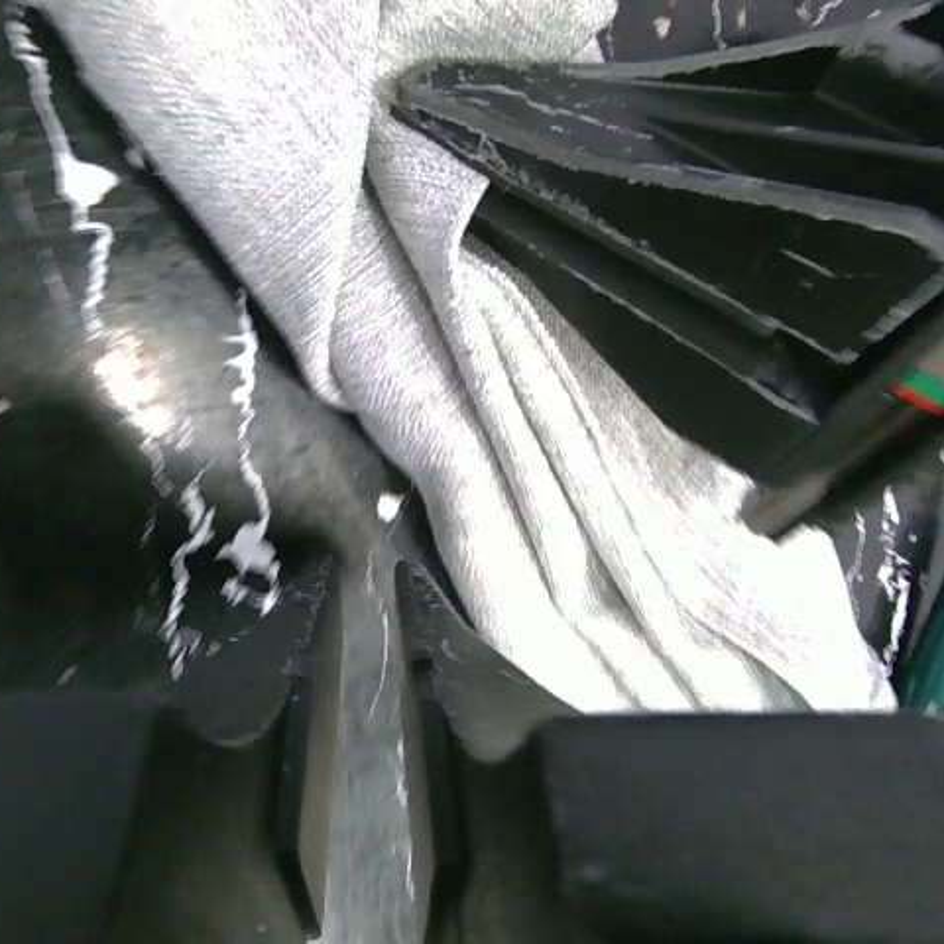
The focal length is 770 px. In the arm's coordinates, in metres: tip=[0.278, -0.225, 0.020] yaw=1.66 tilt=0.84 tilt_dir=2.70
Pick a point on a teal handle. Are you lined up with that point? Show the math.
Teal handle: at (927, 673)
Where the gripper would land if it went straight down: (345, 563)
Offset right in the picture ≈ 0.229 m
Offset up in the picture ≈ -0.068 m
Picture right, in the arm's axes = (cos(yaw), sin(yaw)) = (cos(1.66), sin(1.66)) = (-0.089, 0.996)
Picture up, in the arm's axes = (-sin(yaw), cos(yaw)) = (-0.996, -0.089)
Move = offset right · picture right + offset up · picture up = 0.229 · (-0.089, 0.996) + (-0.068) · (-0.996, -0.089) = (0.047, 0.234) m
New position = tip + move = (0.278, -0.225) + (0.047, 0.234) = (0.325, 0.009) m
Length of the move = √(0.047² + 0.234²) = 0.239 m
Lined up (within 0.02 m)? 0.239 ≥ 0.02, so no
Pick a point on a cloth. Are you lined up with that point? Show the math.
Cloth: at (600, 555)
Where the gripper would land if it went straight down: (345, 563)
Offset right in the picture ≈ 0.052 m
Offset up in the picture ≈ 0.000 m
Picture right, in the arm's axes = (cos(yaw), sin(yaw)) = (cos(1.66), sin(1.66)) = (-0.089, 0.996)
Picture up, in the arm's axes = (-sin(yaw), cos(yaw)) = (-0.996, -0.089)
Move = offset right · picture right + offset up · picture up = 0.052 · (-0.089, 0.996) + 0.000 · (-0.996, -0.089) = (-0.005, 0.052) m
New position = tip + move = (0.278, -0.225) + (-0.005, 0.052) = (0.273, -0.173) m
Length of the move = √((-0.005)² + 0.052²) = 0.052 m
Lined up (within 0.02 m)? 0.052 ≥ 0.02, so no
